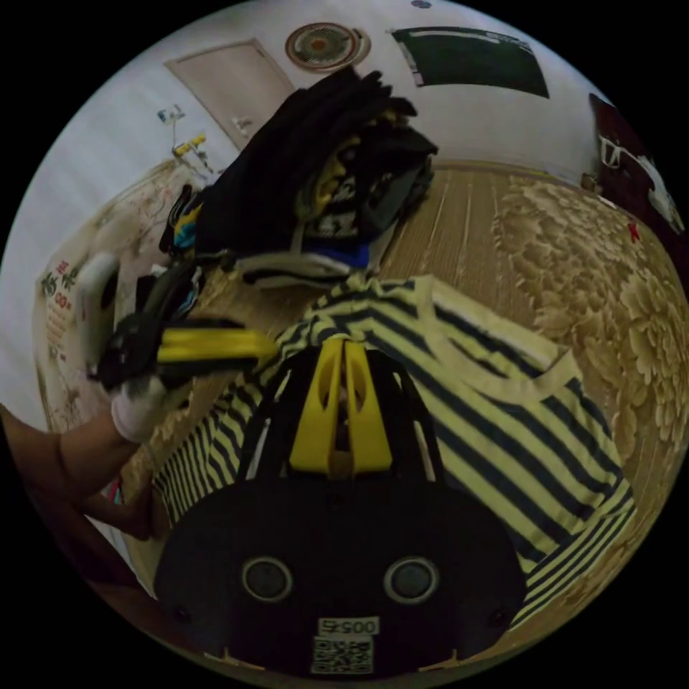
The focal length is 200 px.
Find the distance between the shirt at (504,423) and the camera.
Options: 47 mm | 447 mm | 99 mm | 211 mm
211 mm
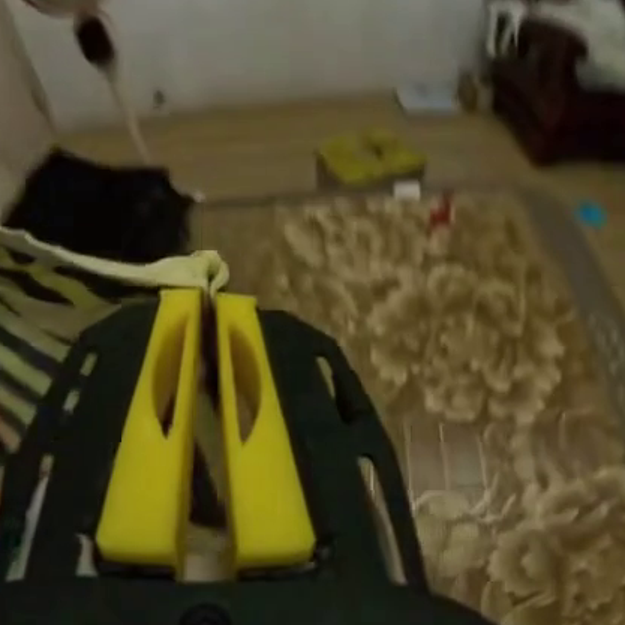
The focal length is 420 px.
Find the distance between the point at (348,231) and the camera.
Options: 1218 mm | 733 mm | 441 mm
1218 mm
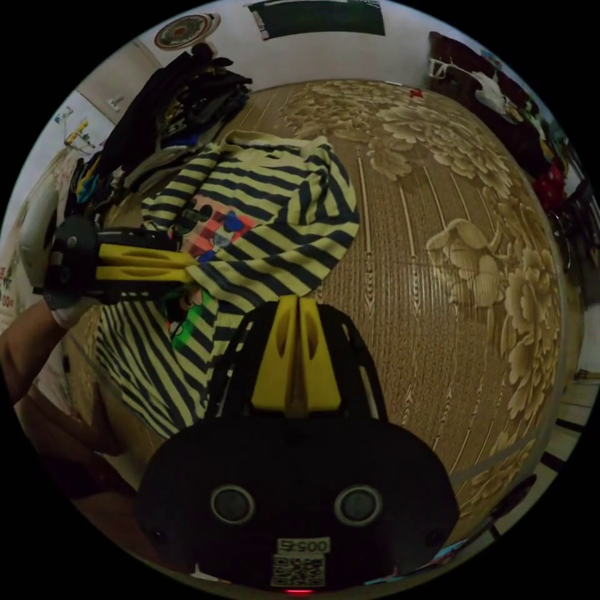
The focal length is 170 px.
Find the distance between the point at (414,269) and the camera.
Options: 98 mm | 155 mm | 245 mm | 388 mm
245 mm
